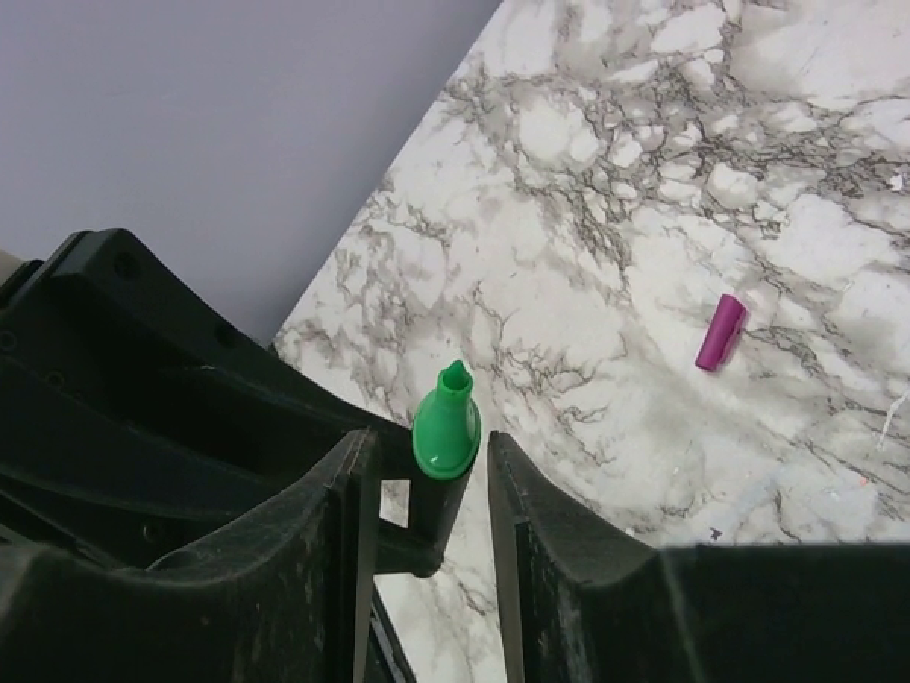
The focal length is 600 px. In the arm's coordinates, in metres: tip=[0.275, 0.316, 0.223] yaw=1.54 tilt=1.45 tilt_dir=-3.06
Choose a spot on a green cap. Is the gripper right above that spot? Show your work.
Green cap: pixel (448, 418)
Where the gripper would land: (431, 446)
Error right in the image ≈ 0.014 m
Error up in the image ≈ 0.000 m
Image right, in the arm's axes = (cos(yaw), sin(yaw)) = (cos(1.54), sin(1.54)) = (0.031, 1.000)
Image up, in the arm's axes = (-sin(yaw), cos(yaw)) = (-1.000, 0.031)
Move = error right · image right + error up · image up = 0.014 · (0.031, 1.000) + 0.000 · (-1.000, 0.031) = (0.000, 0.014) m
Goal = tip + move = (0.275, 0.316) + (0.000, 0.014) = (0.275, 0.330) m
Length of the move = √(0.000² + 0.014²) = 0.014 m
Lined up (within 0.02 m)? 0.014 < 0.02, so yes
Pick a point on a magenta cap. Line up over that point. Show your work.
Magenta cap: pixel (731, 311)
Where the gripper would land: (431, 446)
Error right in the image ≈ 0.036 m
Error up in the image ≈ 0.128 m
Image right, in the arm's axes = (cos(yaw), sin(yaw)) = (cos(1.54), sin(1.54)) = (0.031, 1.000)
Image up, in the arm's axes = (-sin(yaw), cos(yaw)) = (-1.000, 0.031)
Move = error right · image right + error up · image up = 0.036 · (0.031, 1.000) + 0.128 · (-1.000, 0.031) = (-0.127, 0.040) m
Goal = tip + move = (0.275, 0.316) + (-0.127, 0.040) = (0.148, 0.356) m
Length of the move = √((-0.127)² + 0.040²) = 0.133 m
Lined up already (within 0.02 m)? 0.133 ≥ 0.02, so no
